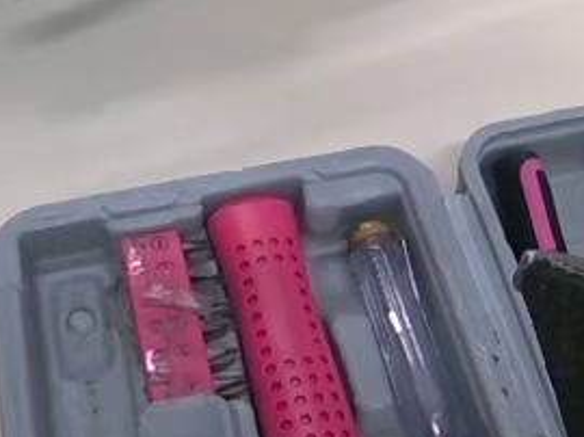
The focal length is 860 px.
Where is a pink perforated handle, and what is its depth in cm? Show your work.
Location: (310, 433)
Endpoints: (257, 415), (347, 391)
Apparent span = √((347 - 257)² + (415 - 391)²) = 93 px
Actual span ≈ 2.2 cm
Distance from the camera = focal length × actual span / apparent span = 860 × 2.2 / 93 = 20.3 cm
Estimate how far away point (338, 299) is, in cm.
22.3
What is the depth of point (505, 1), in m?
0.273
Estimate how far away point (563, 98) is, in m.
0.254
